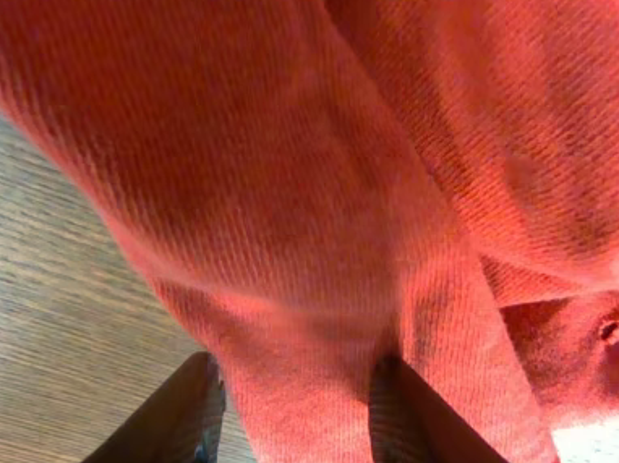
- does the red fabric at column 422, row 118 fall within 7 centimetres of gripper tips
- yes
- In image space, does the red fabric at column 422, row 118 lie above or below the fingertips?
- above
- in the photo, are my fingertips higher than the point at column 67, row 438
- yes
